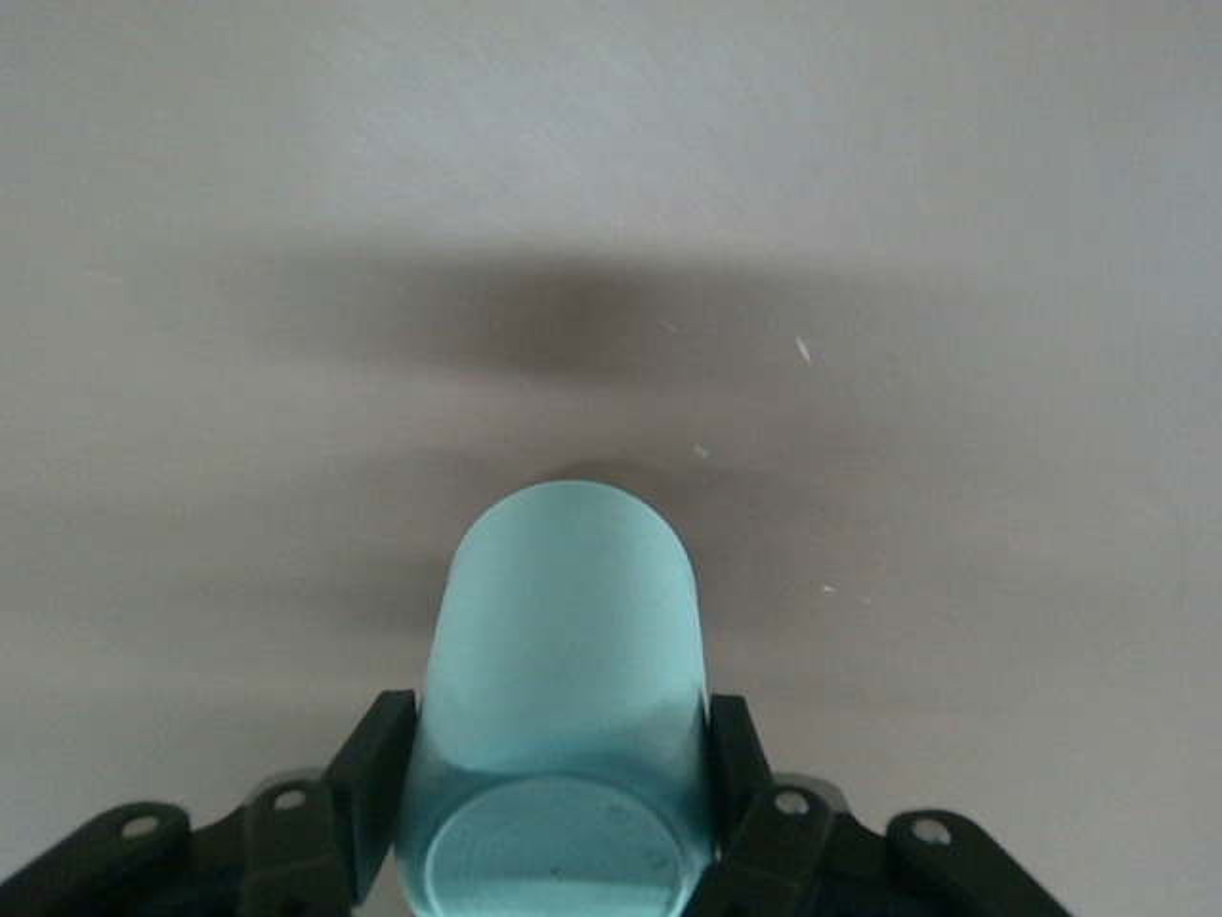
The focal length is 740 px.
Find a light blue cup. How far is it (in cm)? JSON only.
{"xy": [558, 788], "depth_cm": 11.8}
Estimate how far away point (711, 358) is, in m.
0.210
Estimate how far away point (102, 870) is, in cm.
9.7
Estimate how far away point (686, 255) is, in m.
0.200
